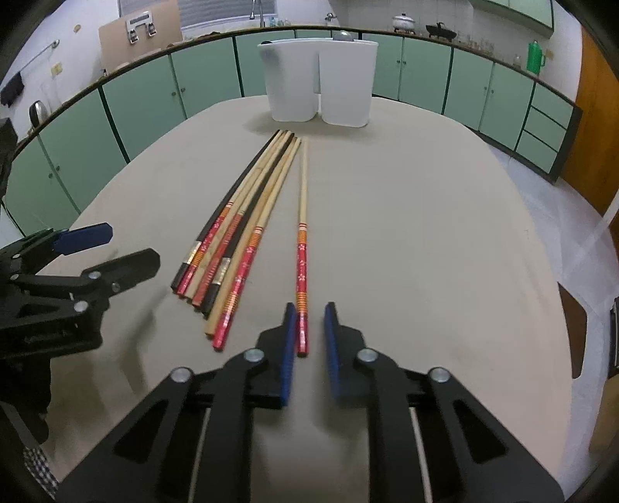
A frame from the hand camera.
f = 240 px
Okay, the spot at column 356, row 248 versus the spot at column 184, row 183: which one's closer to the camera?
spot at column 356, row 248
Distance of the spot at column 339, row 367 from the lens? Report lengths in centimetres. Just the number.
7.6
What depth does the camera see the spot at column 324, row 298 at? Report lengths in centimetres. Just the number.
13.6
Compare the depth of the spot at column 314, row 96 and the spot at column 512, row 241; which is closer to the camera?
spot at column 512, row 241
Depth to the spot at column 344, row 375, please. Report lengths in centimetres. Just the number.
7.2
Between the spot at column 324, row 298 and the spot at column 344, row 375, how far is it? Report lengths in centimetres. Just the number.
6.5
